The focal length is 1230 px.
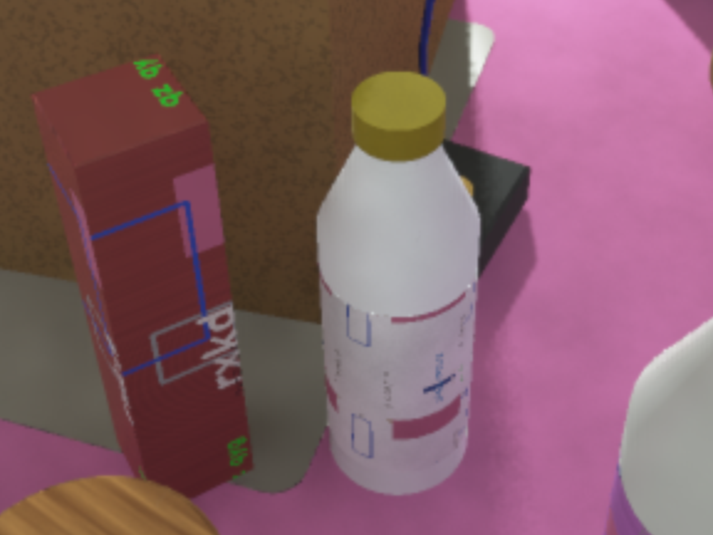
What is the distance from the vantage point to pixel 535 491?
49.2cm

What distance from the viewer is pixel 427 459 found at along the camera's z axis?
480mm

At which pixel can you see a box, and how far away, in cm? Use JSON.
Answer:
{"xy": [152, 268], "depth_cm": 39.9}

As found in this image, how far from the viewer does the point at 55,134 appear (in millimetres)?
367

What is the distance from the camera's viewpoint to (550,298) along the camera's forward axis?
0.562 metres

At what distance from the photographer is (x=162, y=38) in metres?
0.456
